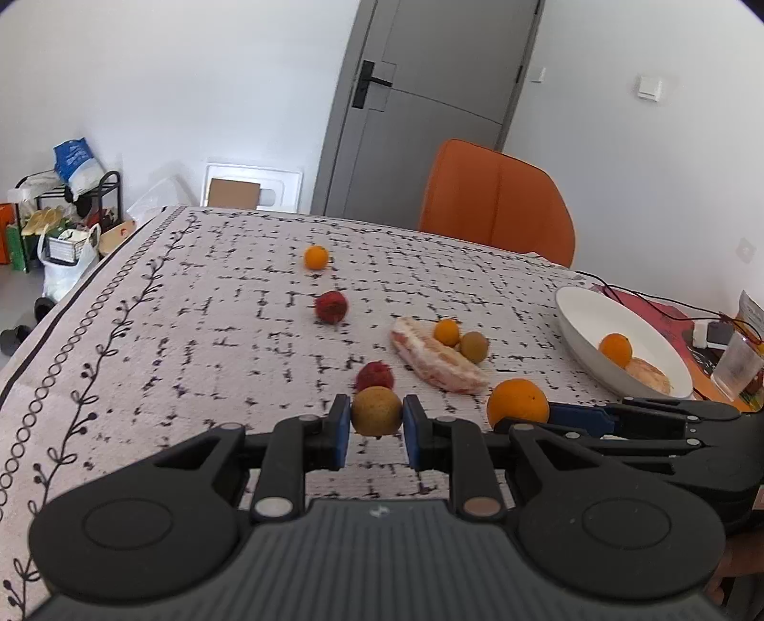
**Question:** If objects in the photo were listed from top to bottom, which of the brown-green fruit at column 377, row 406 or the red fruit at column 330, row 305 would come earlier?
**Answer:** the red fruit

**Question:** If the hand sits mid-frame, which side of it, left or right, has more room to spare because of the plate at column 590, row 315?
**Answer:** left

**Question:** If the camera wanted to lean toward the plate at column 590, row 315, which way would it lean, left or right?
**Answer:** right

